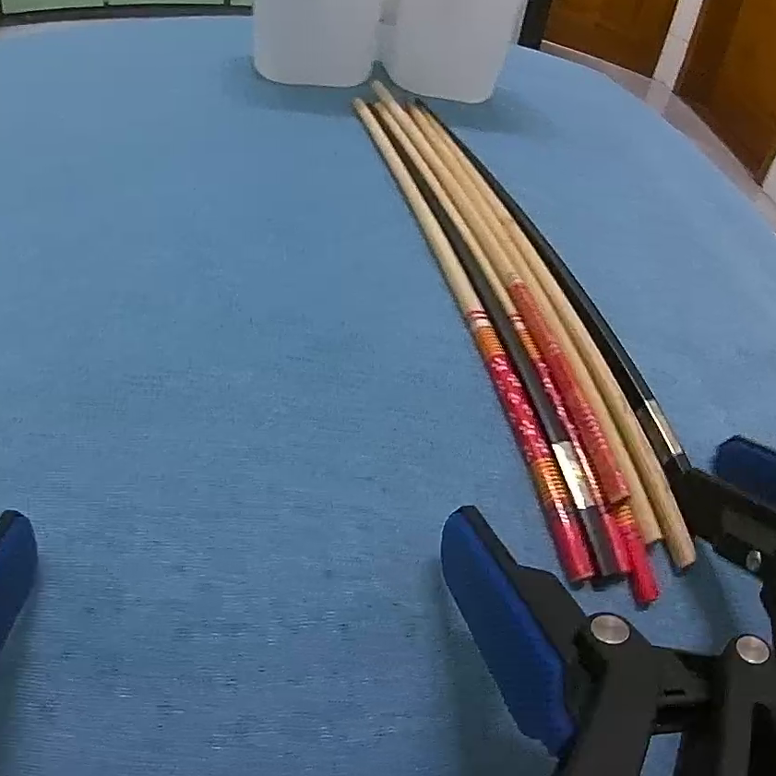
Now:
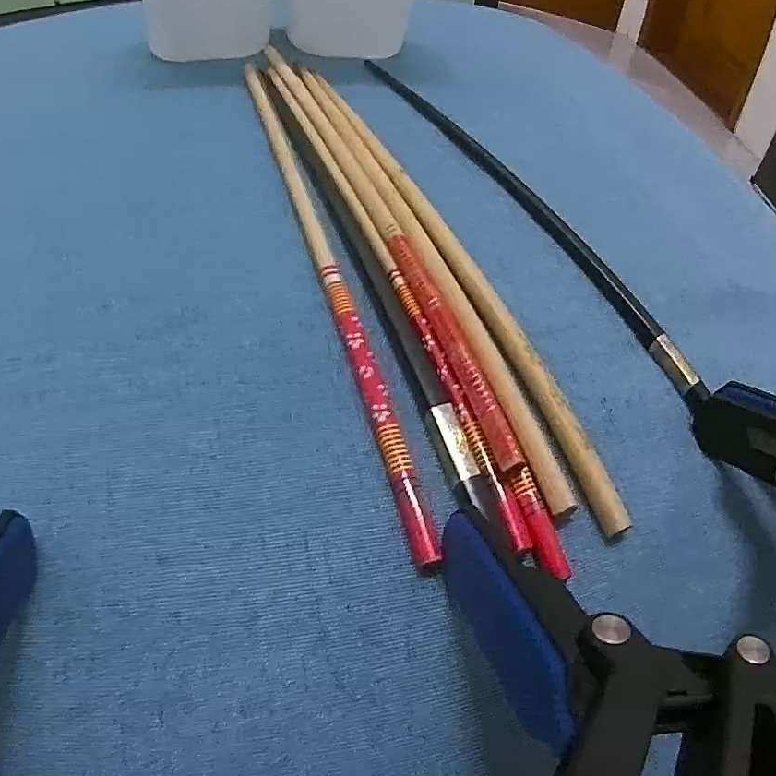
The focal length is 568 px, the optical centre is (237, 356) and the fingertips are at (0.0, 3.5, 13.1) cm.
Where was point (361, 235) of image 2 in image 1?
[482, 278]
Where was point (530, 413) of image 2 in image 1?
[626, 454]
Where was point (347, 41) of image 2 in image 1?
[446, 81]
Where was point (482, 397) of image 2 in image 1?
[595, 437]
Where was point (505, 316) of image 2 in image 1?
[602, 365]
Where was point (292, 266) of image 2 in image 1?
[397, 299]
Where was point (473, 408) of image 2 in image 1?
[587, 446]
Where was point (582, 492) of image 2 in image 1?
[661, 526]
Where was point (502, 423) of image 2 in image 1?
[611, 461]
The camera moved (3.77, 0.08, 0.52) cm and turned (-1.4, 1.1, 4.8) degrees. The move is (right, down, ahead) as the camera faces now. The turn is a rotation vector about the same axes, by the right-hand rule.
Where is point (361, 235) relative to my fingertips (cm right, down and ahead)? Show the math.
In image 1: (482, 278)
Lens distortion: too large to triangulate
Depth ≈ 17.4 cm
Right of the camera = (x - centre x) × depth / focal length = (361 - 237) × 17.4 / 568 = 3.8 cm
Down from the camera = (y - centre y) × depth / focal length = (235 - 356) × 17.4 / 568 = -3.7 cm
From the fingertips = (right, down, depth) - fingertips = (3.8, -3.7, 17.4) - (0.0, 3.5, 13.1) = (3.8, -7.2, 4.3) cm
Between the fingers? no
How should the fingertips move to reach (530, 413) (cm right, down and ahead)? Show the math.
In image 1: (626, 454)
Lens distortion: too large to triangulate
Depth ≈ 13.0 cm
Right of the camera ≈ 7.4 cm
Down from the camera ≈ 1.4 cm
From the fingertips = (right, down, depth) - fingertips = (7.4, 1.4, 13.0) - (0.0, 3.5, 13.1) = (7.4, -2.1, -0.1) cm
Between the fingers? no
